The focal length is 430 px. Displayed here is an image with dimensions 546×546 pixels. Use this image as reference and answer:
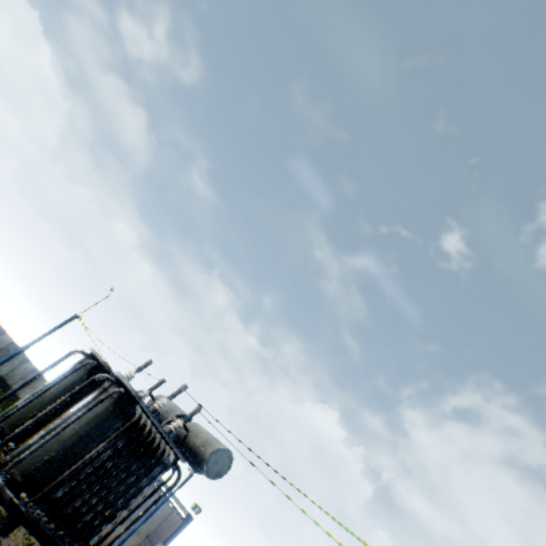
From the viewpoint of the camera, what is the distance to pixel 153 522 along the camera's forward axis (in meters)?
32.2

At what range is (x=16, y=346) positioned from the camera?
147 feet

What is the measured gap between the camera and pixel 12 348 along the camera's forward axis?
44.6 m

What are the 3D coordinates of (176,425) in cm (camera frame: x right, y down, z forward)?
(-231, 372, 1049)

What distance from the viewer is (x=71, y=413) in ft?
30.8

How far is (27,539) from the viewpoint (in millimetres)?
19609

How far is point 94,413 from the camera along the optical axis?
9.28 meters

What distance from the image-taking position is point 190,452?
1097cm

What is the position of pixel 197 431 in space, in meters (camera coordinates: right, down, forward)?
(-2.00, 4.21, 11.44)

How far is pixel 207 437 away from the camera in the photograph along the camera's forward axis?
1106 centimetres

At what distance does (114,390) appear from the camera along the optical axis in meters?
9.25

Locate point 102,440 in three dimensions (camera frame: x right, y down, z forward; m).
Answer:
(-3.58, 3.56, 9.25)
